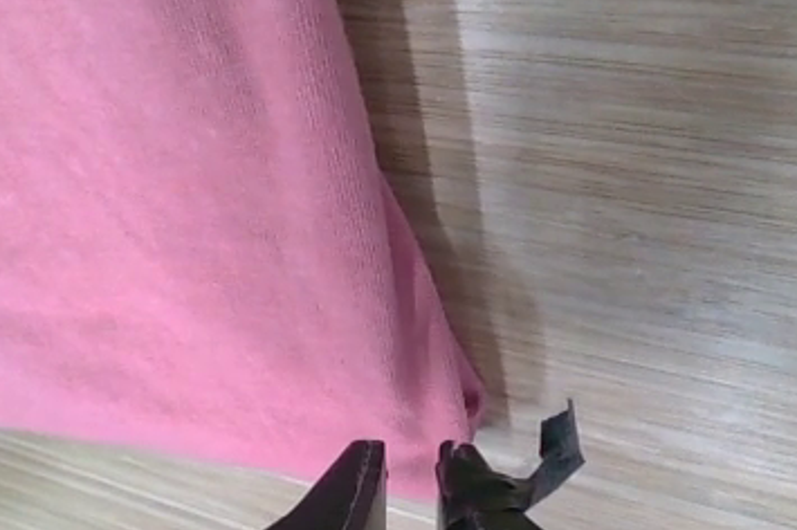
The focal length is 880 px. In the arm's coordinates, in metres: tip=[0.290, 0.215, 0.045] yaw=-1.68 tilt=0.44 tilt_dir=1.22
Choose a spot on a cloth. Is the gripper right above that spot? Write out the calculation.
Cloth: pixel (41, 165)
Where the gripper would land: (456, 382)
Offset right in the image ≈ -0.081 m
Offset up in the image ≈ 0.029 m
Image right, in the arm's axes = (cos(yaw), sin(yaw)) = (cos(-1.68), sin(-1.68)) = (-0.109, -0.994)
Image up, in the arm's axes = (-sin(yaw), cos(yaw)) = (0.994, -0.109)
Move = offset right * image right + offset up * image up = -0.081 * (-0.109, -0.994) + 0.029 * (0.994, -0.109) = (0.038, 0.077) m
Target = tip + move = (0.290, 0.215) + (0.038, 0.077) = (0.328, 0.292) m
Distance to move = sqrt(0.038^2 + 0.077^2) = 0.086 m
Lined up (within 0.02 m)? 0.086 >= 0.02, so no
